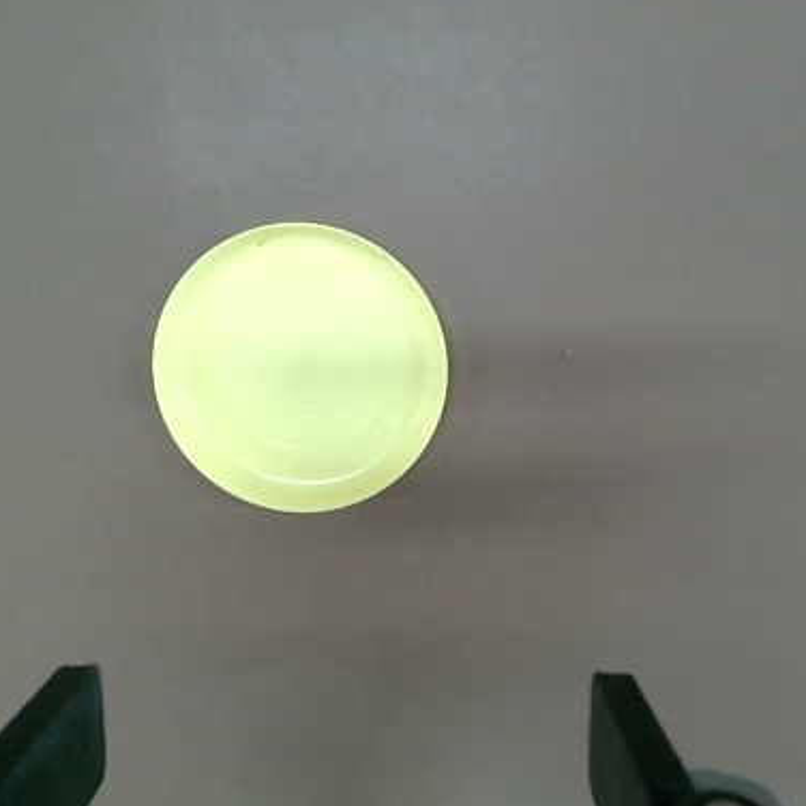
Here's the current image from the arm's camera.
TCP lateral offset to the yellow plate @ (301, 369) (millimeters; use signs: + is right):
-55
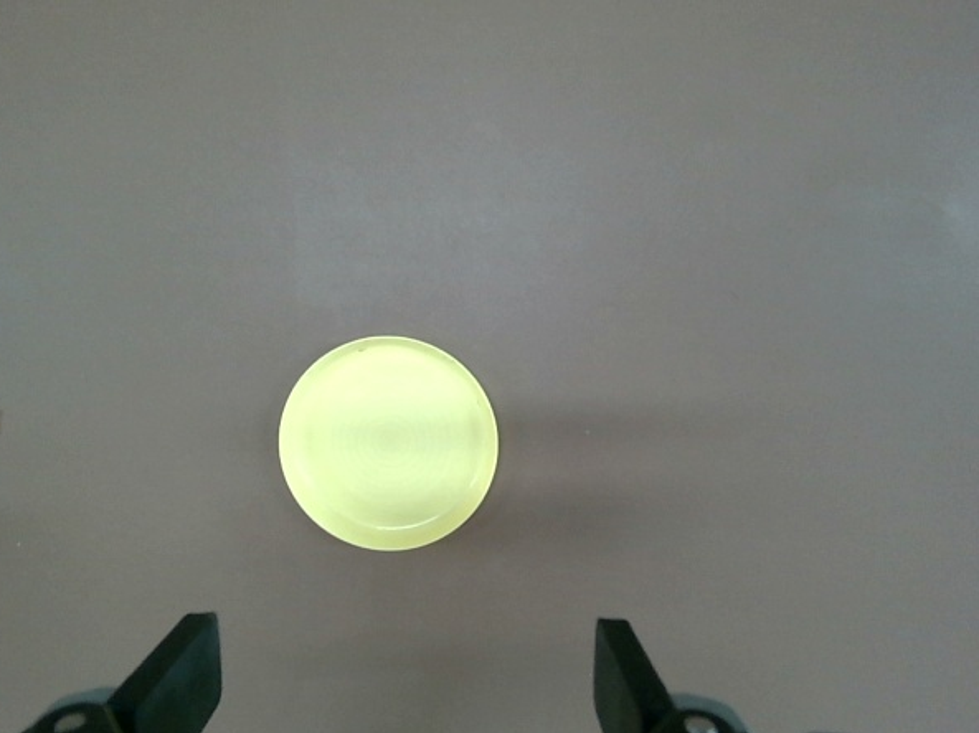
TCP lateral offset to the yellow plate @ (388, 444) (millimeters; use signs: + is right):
-43
